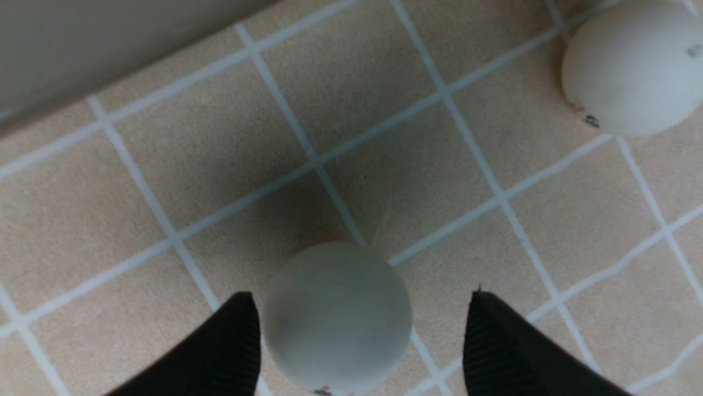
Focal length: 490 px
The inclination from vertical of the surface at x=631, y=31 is 45°.
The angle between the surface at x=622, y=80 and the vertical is 40°.
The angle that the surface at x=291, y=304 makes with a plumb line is 40°.
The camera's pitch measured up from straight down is 10°.
